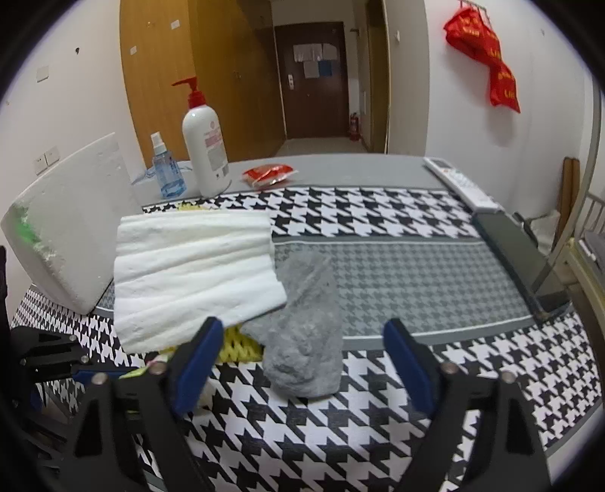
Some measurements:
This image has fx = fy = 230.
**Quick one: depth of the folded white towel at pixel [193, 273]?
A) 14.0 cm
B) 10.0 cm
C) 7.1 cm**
A

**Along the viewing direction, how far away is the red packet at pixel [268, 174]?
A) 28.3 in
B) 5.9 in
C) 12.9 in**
C

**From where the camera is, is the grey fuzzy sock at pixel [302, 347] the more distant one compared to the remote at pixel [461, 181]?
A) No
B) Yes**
A

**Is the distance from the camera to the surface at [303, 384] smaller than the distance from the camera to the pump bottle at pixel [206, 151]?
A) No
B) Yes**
B

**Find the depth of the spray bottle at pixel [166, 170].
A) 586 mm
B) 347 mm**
B

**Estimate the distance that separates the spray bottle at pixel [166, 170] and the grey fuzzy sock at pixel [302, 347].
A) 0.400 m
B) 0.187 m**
A

